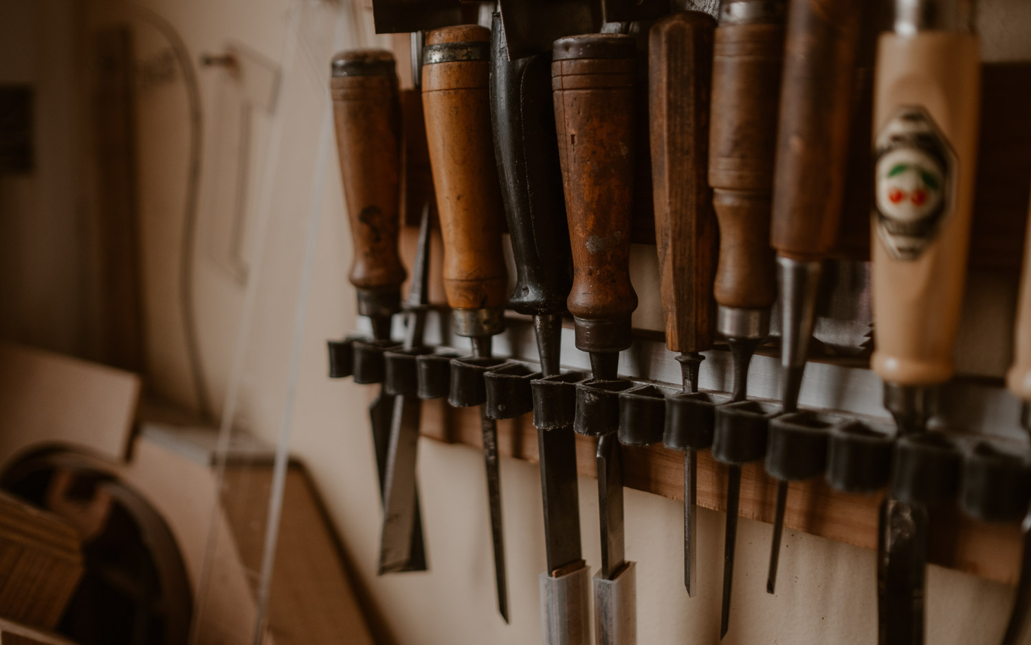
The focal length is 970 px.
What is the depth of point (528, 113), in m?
0.381
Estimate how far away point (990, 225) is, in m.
0.332
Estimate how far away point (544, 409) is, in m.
0.406
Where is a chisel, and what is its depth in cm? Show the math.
Position in the image: (468, 210)
Opposite edges: (451, 29), (505, 619)
Apparent size = sqrt((505 - 451)^2 + (619 - 29)^2) = 592 px
Actual size ≈ 25.5 cm
Depth = focal length * actual size / apparent size = 970 * 25.5 / 592 = 41.8 cm
